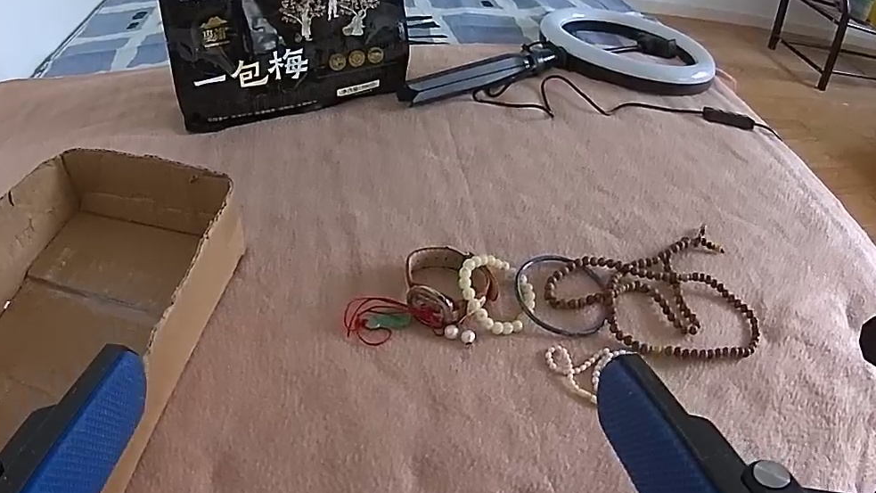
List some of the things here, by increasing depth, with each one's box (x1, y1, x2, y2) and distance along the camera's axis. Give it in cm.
white bead bracelet: [544, 344, 622, 407], 31.6 cm
white bead bracelet: [458, 255, 536, 336], 32.9 cm
brown wristwatch: [405, 246, 497, 326], 33.5 cm
red string bracelet: [344, 296, 417, 347], 34.7 cm
brown bead necklace: [543, 226, 761, 360], 35.7 cm
white ring light: [540, 8, 716, 94], 58.6 cm

